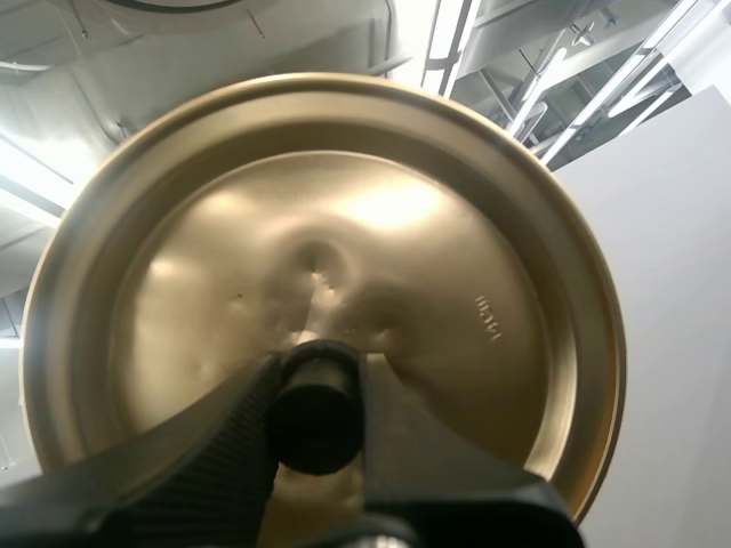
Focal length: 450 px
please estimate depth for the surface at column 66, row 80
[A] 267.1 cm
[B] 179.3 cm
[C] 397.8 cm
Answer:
B
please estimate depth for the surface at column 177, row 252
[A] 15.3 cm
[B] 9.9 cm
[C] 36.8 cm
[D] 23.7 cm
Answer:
A
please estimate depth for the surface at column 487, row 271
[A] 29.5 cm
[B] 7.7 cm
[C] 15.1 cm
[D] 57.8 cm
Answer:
C
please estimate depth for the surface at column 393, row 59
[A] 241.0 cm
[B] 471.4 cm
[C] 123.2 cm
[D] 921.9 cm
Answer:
A
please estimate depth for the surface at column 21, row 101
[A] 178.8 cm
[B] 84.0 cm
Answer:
A
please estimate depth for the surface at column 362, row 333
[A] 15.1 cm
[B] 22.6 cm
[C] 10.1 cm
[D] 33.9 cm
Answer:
A
